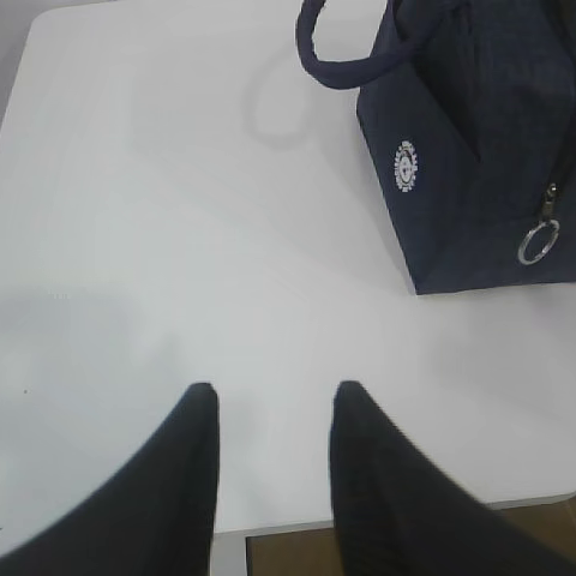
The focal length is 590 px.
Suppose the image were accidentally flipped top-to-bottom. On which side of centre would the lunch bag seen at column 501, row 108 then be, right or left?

right

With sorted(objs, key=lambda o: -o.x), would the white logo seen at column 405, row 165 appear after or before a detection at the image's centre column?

before

